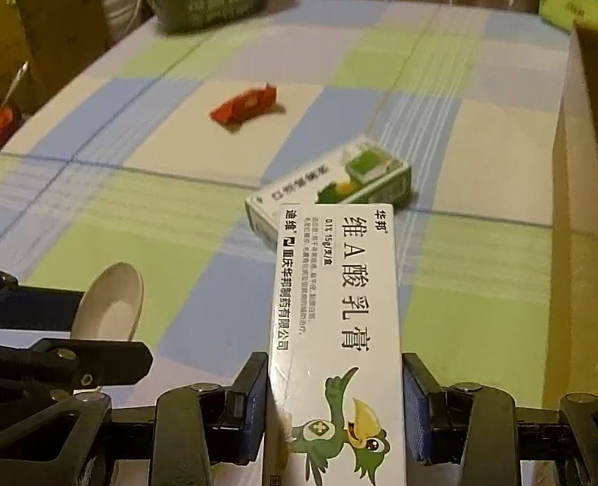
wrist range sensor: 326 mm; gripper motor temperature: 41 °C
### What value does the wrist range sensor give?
326 mm

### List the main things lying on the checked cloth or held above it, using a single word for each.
boxes, wrapper, spoon

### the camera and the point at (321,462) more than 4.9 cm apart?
Yes

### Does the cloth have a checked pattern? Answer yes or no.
Yes

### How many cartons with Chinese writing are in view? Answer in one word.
Two

